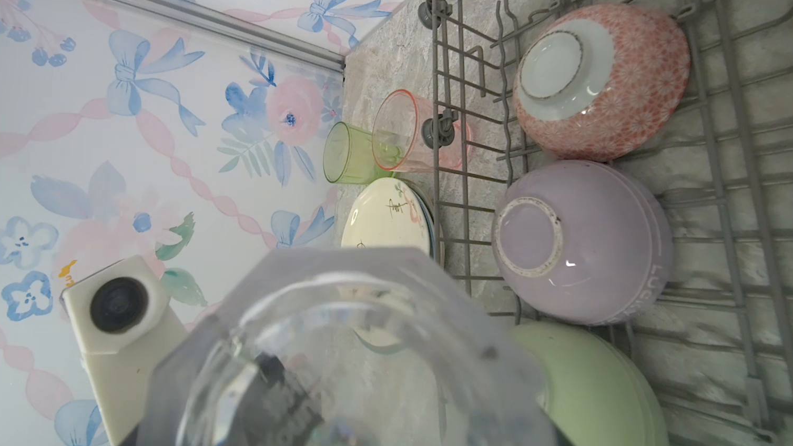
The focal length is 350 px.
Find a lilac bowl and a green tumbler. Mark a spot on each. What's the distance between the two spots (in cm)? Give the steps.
Lilac bowl: pixel (580, 231), depth ≈ 21.9 cm
Green tumbler: pixel (348, 165), depth ≈ 47.4 cm
Offset across the image ≈ 14.9 cm
Depth offset = 47.4 - 21.9 = 25.5 cm
Straight-line distance = sqrt(offset across the image^2 + depth offset^2) = sqrt(14.9^2 + 25.5^2) = 29.5 cm
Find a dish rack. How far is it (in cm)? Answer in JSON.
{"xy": [752, 349], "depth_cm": 19.3}
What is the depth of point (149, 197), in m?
0.60
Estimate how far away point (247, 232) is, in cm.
67.5
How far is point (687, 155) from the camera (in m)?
0.23
